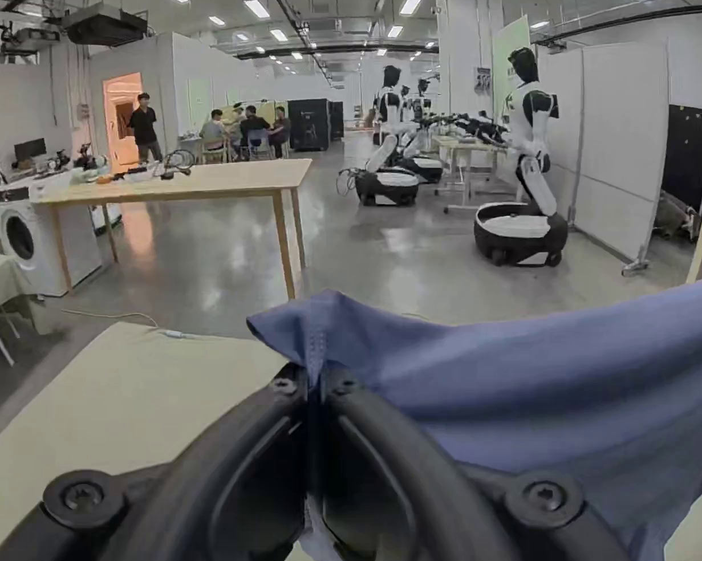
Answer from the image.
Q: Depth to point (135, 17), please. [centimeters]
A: 382.9 cm.
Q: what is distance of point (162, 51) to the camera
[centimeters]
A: 451.4 cm.
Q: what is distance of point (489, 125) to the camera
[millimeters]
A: 1758 mm.
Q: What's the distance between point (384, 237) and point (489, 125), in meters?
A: 1.341 m.
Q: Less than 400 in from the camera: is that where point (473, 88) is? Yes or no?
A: Yes.
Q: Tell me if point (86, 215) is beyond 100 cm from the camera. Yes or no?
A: Yes.
